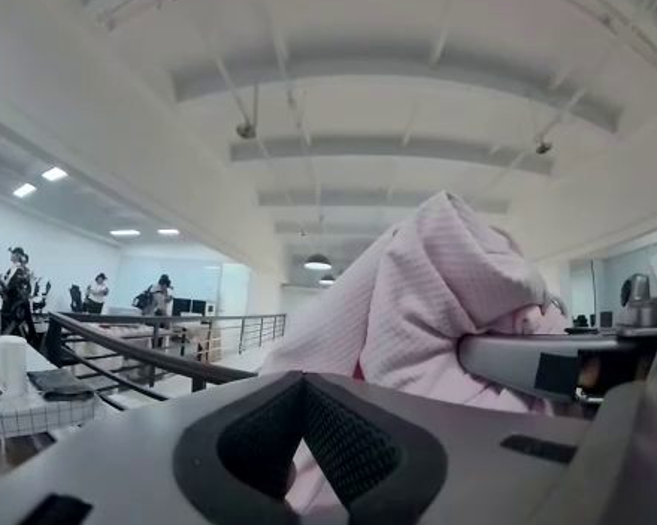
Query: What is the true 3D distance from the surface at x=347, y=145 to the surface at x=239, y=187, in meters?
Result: Around 2.138m.
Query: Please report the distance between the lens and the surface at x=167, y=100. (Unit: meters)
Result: 1.815m, roughly.
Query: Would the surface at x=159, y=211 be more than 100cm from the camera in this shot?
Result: yes
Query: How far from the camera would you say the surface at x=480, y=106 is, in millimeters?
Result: Maybe 2313mm.
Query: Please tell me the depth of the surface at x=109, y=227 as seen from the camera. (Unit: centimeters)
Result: Close to 426.9cm.
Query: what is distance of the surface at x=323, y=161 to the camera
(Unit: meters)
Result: The surface at x=323, y=161 sits about 3.727m away.
